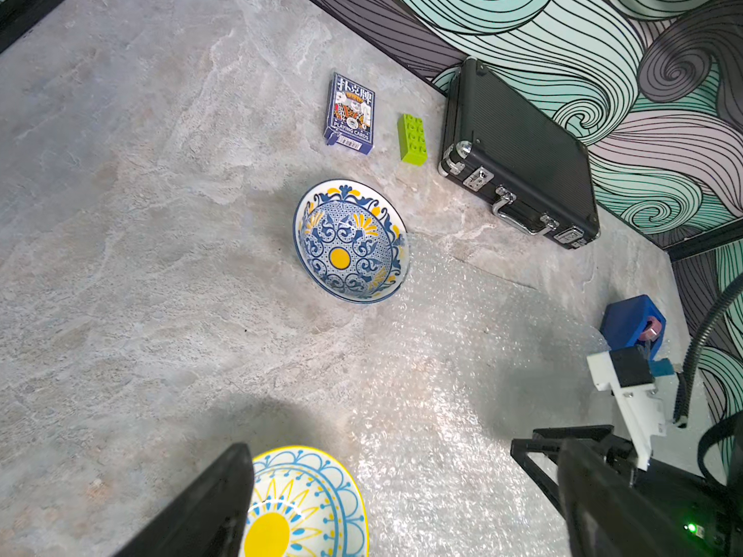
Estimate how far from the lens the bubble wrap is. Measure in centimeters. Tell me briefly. From the lens, the bubble wrap is about 40.3 cm away.
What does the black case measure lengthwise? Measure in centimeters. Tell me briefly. Based on the photo, the length of the black case is estimated at 30.5 cm.
